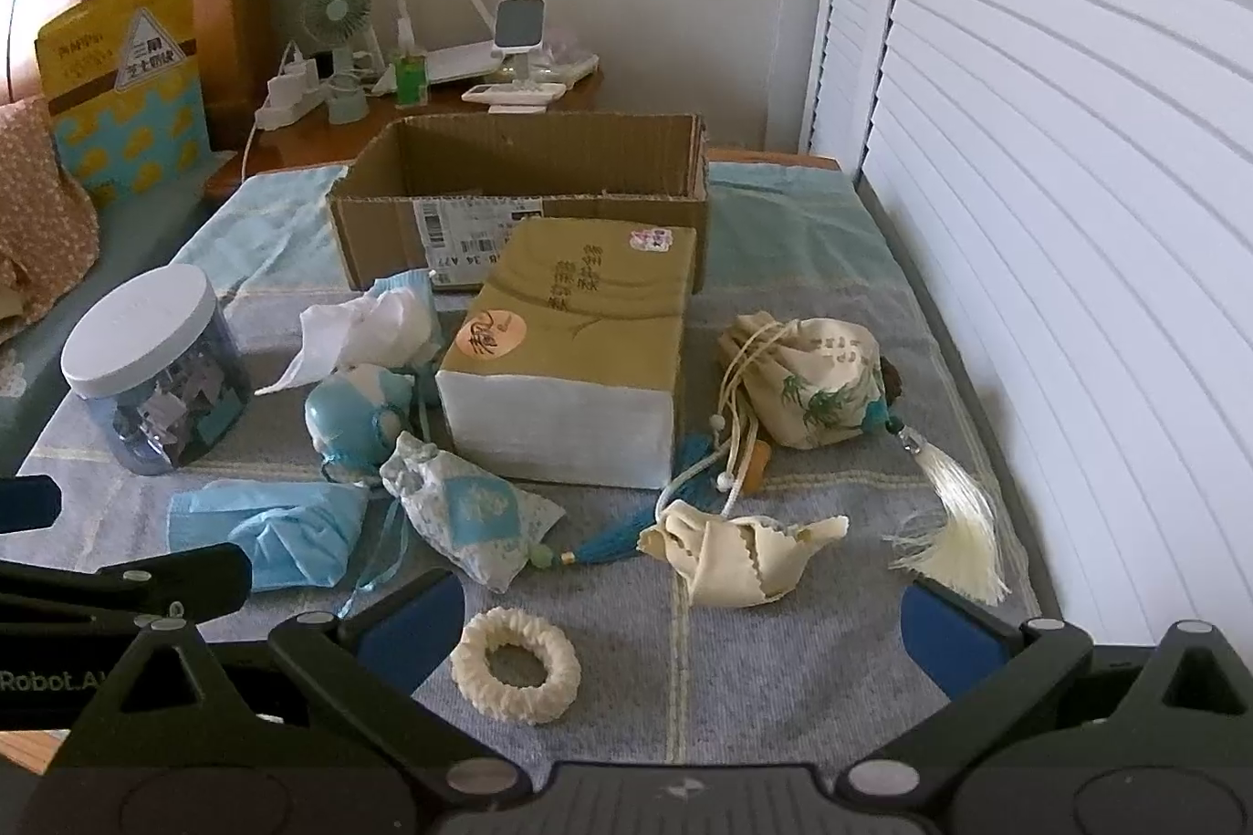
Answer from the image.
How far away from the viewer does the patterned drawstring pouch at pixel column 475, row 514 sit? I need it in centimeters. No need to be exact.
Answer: 25 centimeters.
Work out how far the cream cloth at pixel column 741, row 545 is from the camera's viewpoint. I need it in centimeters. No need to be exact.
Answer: 24 centimeters.
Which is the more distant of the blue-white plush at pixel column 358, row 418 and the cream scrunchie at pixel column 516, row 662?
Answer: The blue-white plush.
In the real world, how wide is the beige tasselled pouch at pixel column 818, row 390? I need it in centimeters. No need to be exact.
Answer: 6 centimeters.
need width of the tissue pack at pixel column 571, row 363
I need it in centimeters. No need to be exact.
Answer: 9 centimeters.
